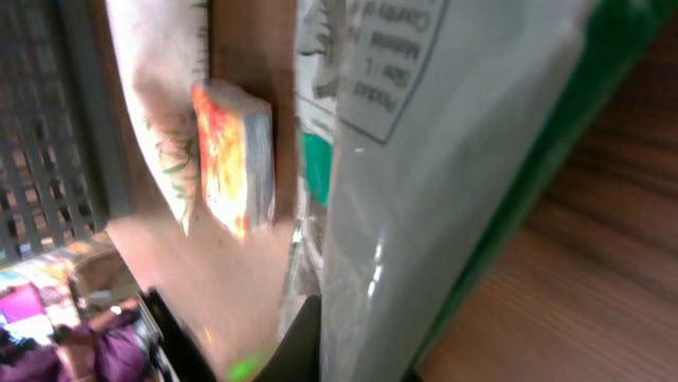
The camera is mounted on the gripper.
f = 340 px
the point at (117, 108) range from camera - 42.4 cm
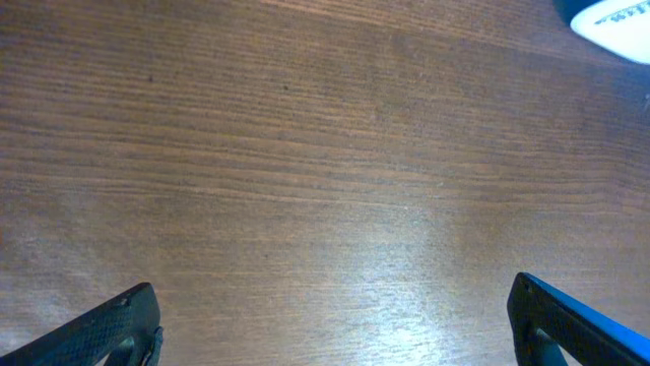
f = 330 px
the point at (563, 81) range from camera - 22.1 cm
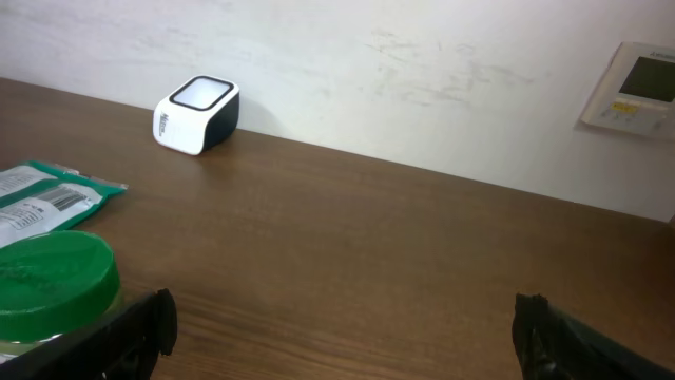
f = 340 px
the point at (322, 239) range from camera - 39.8 cm
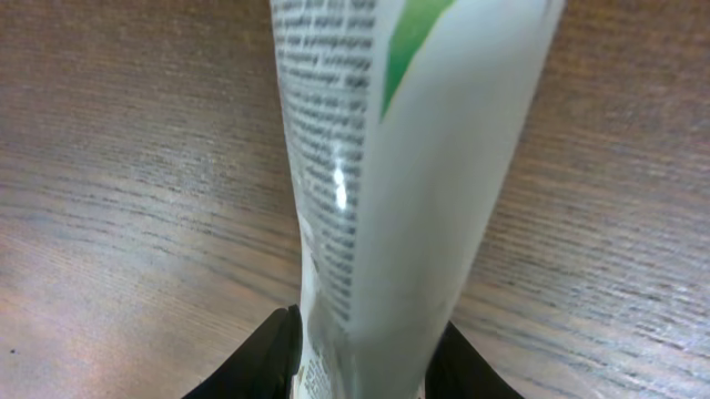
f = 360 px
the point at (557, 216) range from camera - 8.9 cm
